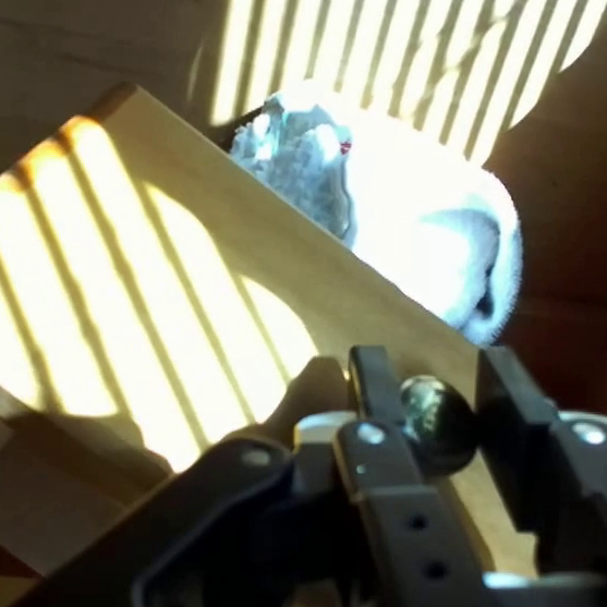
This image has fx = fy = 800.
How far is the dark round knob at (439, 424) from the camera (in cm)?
16.3
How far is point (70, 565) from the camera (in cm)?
9.8
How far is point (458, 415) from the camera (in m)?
0.16
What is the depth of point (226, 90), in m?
0.35
